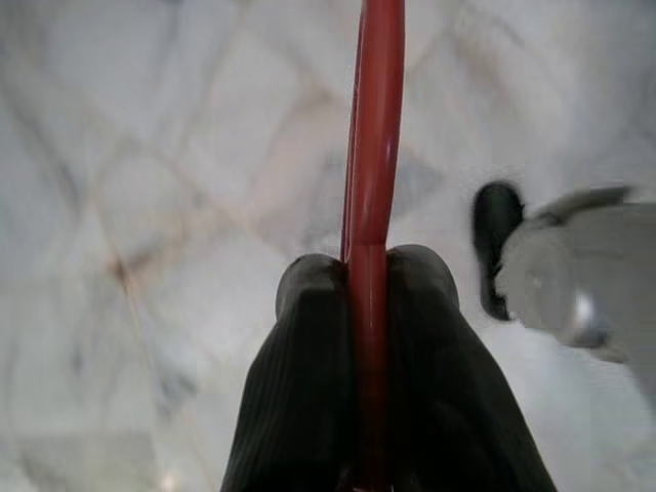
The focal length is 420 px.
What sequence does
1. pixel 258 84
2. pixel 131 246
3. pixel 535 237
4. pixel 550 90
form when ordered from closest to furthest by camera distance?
pixel 535 237 → pixel 550 90 → pixel 258 84 → pixel 131 246

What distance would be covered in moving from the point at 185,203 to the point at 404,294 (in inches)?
26.82

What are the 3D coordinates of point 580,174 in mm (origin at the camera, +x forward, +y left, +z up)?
(553, -331, 100)

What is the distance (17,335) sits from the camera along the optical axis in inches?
33.57

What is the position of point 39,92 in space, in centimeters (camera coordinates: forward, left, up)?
(83.2, 59.7, 31.8)

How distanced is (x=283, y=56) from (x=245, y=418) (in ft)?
2.135

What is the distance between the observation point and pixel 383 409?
0.068m

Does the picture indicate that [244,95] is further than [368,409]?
Yes

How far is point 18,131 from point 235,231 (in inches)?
21.78

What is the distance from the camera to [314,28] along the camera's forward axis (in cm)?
61.1

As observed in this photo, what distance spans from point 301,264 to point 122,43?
855mm

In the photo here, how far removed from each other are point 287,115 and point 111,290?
0.462 meters

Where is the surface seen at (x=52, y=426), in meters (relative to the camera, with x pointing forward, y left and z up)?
(0.858, 0.586, -0.370)

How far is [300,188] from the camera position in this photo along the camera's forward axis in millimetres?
641

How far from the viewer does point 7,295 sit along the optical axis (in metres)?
0.850

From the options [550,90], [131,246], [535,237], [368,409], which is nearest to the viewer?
[368,409]

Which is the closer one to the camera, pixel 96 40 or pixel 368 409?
pixel 368 409

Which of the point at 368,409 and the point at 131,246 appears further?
the point at 131,246

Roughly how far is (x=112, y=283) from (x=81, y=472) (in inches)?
16.78

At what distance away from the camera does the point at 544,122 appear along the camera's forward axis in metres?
0.555

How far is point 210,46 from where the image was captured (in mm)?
659

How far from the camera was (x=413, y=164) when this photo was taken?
60.0 centimetres

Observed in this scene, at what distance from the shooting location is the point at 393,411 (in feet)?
0.217
